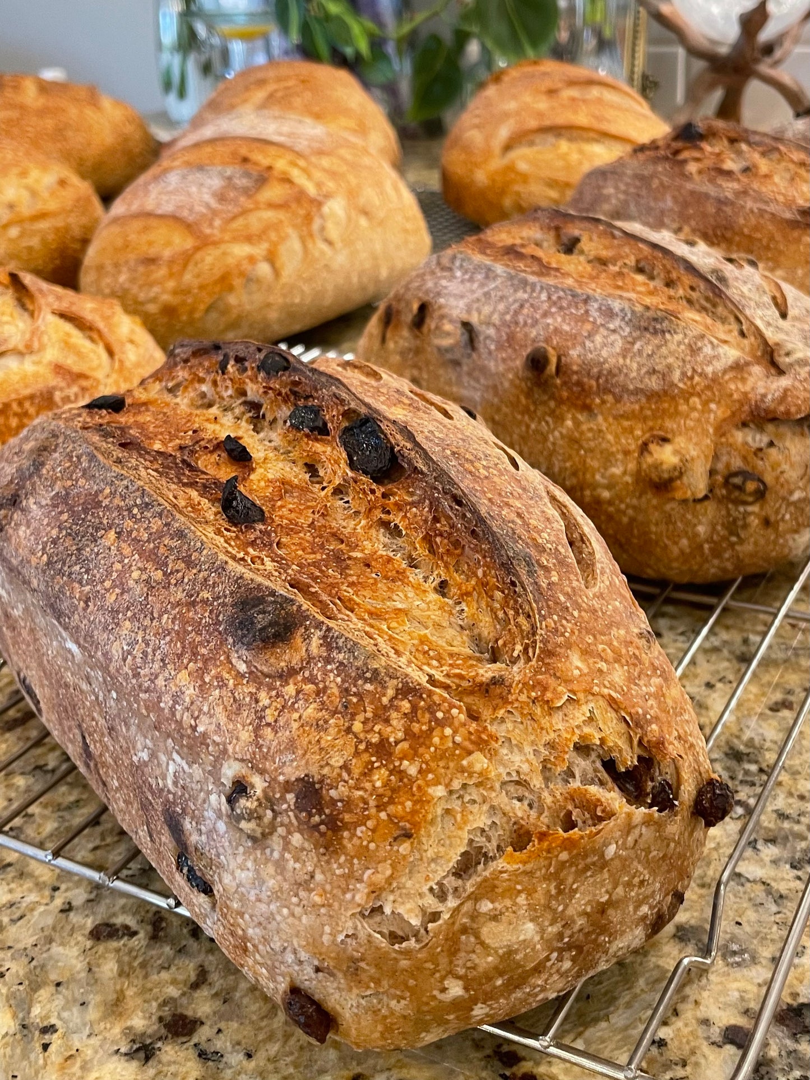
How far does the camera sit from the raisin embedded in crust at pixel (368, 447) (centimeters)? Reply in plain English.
The estimated depth of the raisin embedded in crust at pixel (368, 447) from the camera is 48.5cm.

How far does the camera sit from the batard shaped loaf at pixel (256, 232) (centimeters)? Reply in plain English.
The estimated depth of the batard shaped loaf at pixel (256, 232) from the camera is 70.8cm.

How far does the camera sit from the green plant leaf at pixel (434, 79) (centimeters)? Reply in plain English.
The estimated depth of the green plant leaf at pixel (434, 79) from the camera is 103.9cm.

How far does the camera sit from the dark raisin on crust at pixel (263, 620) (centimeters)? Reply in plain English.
The estimated depth of the dark raisin on crust at pixel (263, 620) from the camera is 43.7cm.

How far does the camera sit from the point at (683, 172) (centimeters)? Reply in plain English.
The estimated depth of the point at (683, 172) from the camera is 66.9cm.

